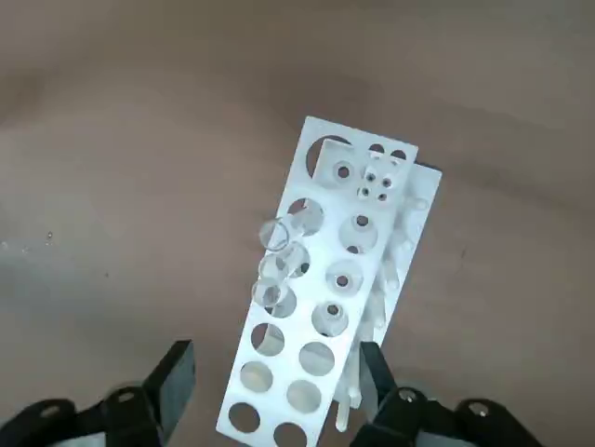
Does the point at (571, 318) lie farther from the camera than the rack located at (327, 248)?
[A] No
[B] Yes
[B] Yes
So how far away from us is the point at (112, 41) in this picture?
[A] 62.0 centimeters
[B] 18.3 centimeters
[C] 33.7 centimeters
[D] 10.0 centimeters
[C] 33.7 centimeters
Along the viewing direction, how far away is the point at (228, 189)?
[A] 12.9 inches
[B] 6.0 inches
[A] 12.9 inches
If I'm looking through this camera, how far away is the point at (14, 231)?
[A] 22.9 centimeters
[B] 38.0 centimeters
[B] 38.0 centimeters
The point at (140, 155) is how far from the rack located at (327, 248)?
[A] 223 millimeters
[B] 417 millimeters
[A] 223 millimeters
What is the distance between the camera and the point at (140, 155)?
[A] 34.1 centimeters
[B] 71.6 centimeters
[A] 34.1 centimeters
